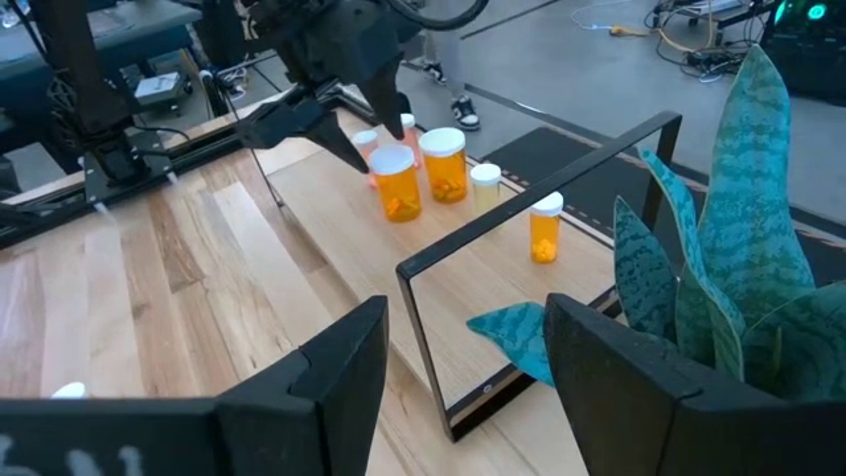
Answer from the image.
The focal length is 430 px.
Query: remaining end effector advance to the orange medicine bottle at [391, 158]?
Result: 12.1 inches
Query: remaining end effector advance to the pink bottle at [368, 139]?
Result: 14.3 inches
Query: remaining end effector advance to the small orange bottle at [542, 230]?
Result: 9.3 inches
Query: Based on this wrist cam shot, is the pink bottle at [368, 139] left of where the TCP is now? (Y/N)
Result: Y
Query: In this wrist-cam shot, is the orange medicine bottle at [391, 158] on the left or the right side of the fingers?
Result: left
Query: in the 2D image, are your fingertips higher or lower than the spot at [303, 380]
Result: higher
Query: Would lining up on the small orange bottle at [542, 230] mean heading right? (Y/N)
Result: Y
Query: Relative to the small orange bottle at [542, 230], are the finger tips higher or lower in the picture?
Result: lower
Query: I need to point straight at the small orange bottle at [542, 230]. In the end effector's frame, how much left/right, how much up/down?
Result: right 3.2 inches, down 2.4 inches
